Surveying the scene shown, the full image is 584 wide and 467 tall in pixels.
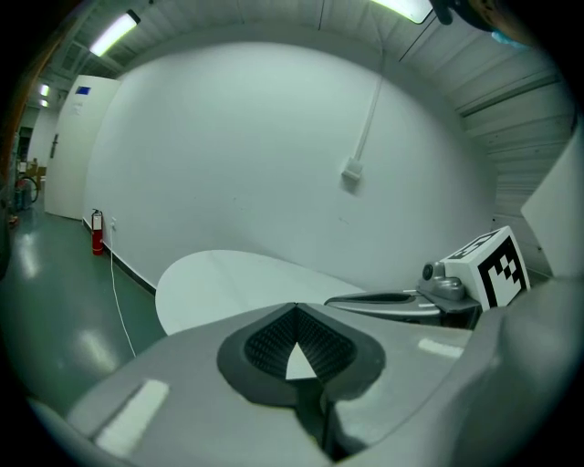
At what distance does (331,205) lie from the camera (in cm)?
69.5

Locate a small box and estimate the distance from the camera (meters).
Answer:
(353, 171), 0.622 meters

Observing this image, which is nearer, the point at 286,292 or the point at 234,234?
the point at 286,292

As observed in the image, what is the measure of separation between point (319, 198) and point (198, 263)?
60.6cm

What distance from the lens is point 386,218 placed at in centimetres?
71.1

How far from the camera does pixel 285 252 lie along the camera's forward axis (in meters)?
0.734

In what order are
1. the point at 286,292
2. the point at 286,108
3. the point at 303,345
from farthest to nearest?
the point at 286,108 → the point at 286,292 → the point at 303,345

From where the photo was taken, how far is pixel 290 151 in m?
0.642

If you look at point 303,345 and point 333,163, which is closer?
point 303,345

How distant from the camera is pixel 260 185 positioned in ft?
2.211

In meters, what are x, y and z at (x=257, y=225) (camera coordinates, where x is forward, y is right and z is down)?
(0.709, -0.187, -0.049)

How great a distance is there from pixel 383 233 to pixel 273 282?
2.222 ft

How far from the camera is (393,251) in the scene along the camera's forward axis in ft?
2.454

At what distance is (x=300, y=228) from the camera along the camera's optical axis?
71.4cm

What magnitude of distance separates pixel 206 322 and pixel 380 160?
39.42 inches

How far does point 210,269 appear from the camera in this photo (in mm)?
403

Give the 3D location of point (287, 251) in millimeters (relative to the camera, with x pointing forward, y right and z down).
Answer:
(734, -29, 88)

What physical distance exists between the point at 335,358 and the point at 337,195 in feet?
2.347
